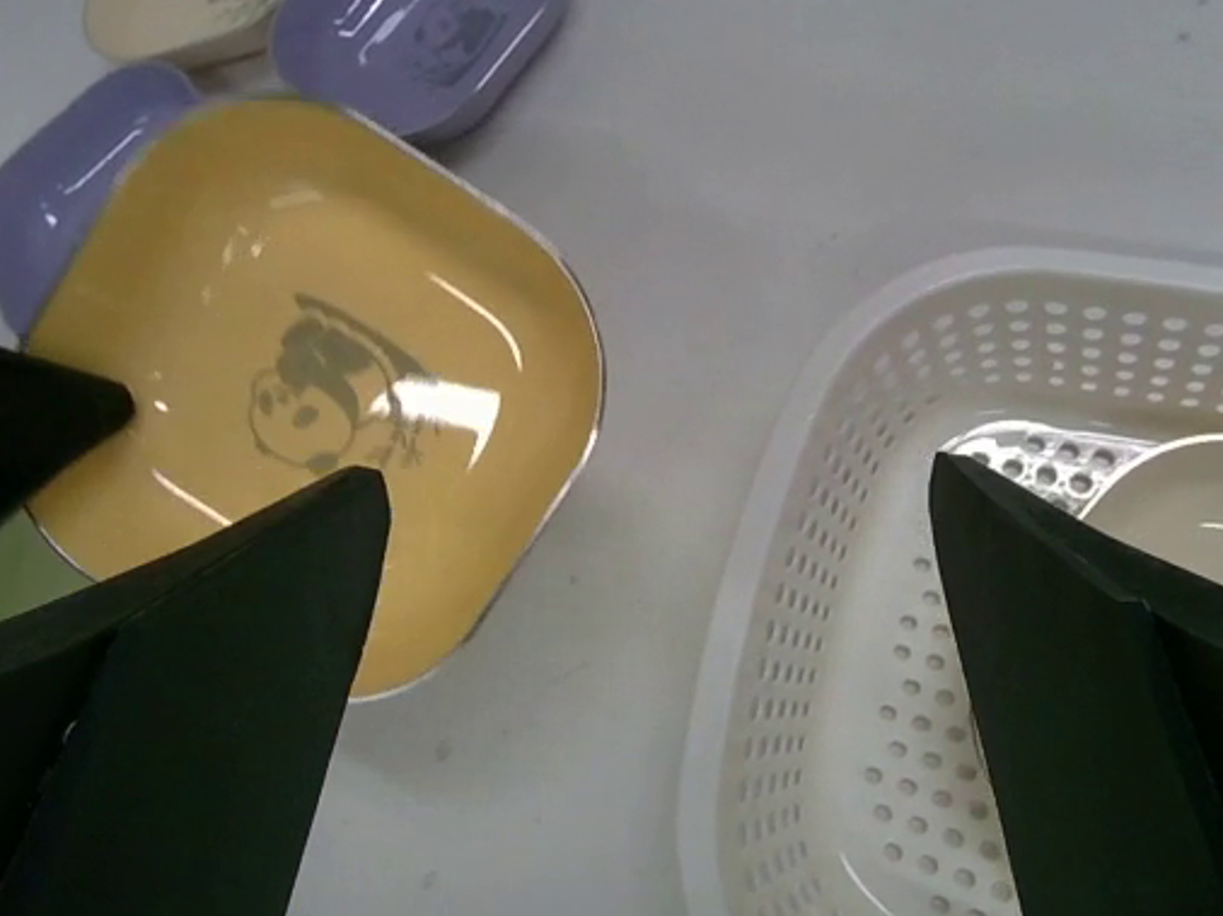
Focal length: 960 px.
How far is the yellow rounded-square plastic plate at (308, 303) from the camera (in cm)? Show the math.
Actual size: about 14.2 cm
Edge pixels: (78, 257), (532, 534)
Size in pixels = sqrt((532 - 78)^2 + (534 - 257)^2) = 532 px
Depth = focal length * actual size / size in pixels = 960 * 14.2 / 532 = 25.6 cm
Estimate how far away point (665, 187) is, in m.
0.428
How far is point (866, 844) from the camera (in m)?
0.314
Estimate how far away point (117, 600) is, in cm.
9.2
